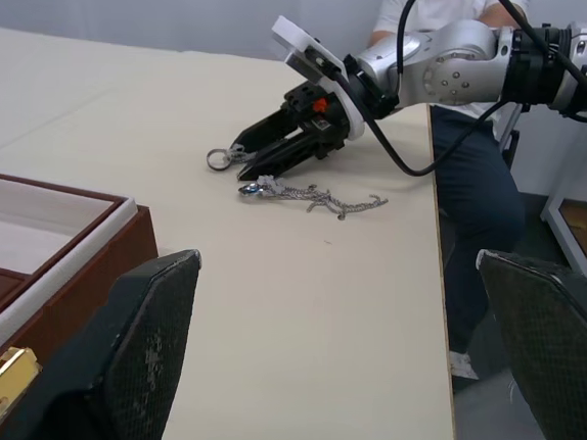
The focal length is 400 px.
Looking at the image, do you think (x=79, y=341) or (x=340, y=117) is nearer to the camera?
(x=79, y=341)

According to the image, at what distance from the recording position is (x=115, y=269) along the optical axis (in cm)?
20.8

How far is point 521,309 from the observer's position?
8.3cm

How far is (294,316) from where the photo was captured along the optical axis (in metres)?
0.23

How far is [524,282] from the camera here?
0.270ft

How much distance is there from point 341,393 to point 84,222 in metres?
0.17

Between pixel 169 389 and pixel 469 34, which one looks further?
pixel 469 34

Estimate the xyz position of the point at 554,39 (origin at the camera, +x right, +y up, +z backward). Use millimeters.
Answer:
(193, 134, -291)

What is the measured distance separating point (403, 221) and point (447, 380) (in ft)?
0.44

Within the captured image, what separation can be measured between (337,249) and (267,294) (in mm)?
64

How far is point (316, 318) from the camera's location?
23.4 cm

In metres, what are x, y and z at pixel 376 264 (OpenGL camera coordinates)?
(0.056, -0.030, -0.271)

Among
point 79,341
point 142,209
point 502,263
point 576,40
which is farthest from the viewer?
point 576,40

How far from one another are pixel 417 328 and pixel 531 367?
0.16m

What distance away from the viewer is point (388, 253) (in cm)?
28.0

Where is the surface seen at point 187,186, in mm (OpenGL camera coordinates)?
(-88, 28, -339)

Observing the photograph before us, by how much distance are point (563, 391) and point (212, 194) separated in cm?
29.0

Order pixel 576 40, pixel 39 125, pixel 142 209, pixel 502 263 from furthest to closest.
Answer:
pixel 39 125
pixel 576 40
pixel 142 209
pixel 502 263

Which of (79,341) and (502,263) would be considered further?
(502,263)

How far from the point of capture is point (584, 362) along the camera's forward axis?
6.4cm

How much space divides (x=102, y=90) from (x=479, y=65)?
0.43 m

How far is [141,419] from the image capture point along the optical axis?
0.07 m

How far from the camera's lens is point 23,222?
237mm
